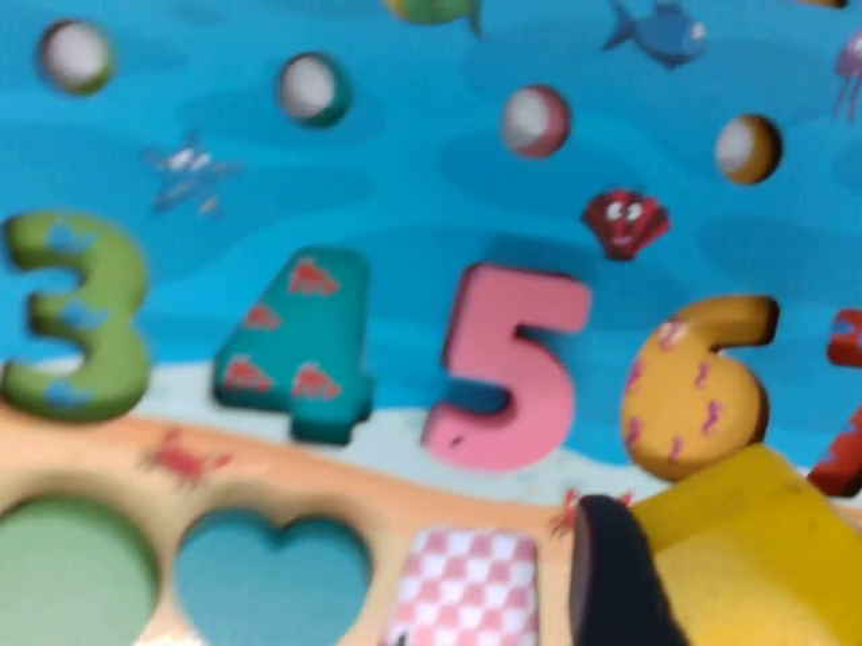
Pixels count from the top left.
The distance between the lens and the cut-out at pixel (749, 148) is 15.0 cm.
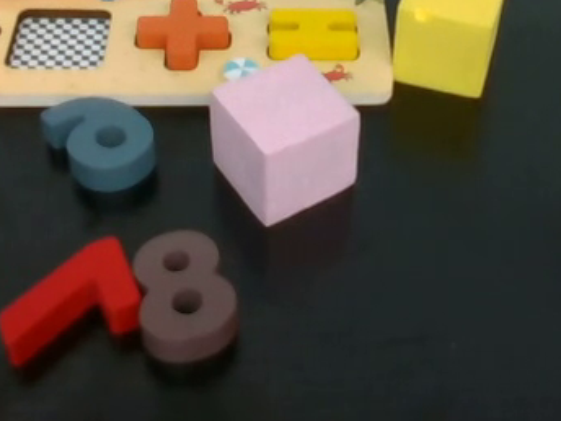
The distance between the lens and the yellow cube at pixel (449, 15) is 31.7 cm.
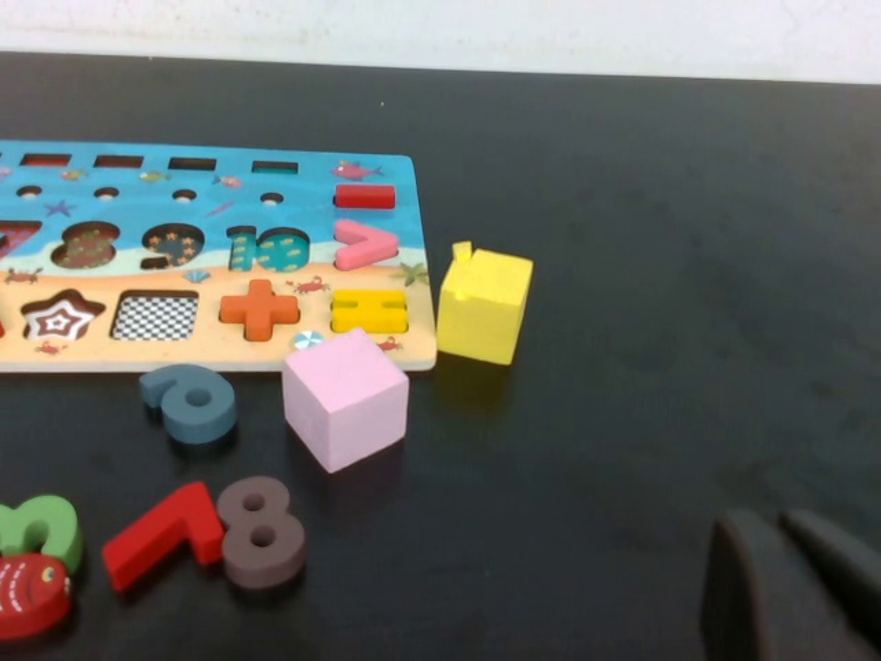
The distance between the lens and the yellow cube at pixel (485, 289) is 32.1 cm.
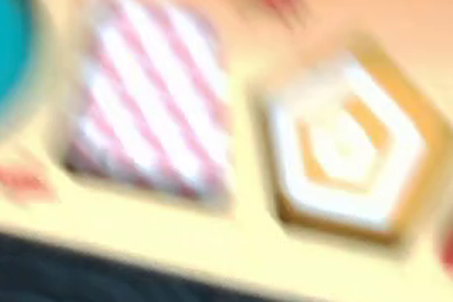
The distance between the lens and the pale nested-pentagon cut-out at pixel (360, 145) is 18.9 cm.
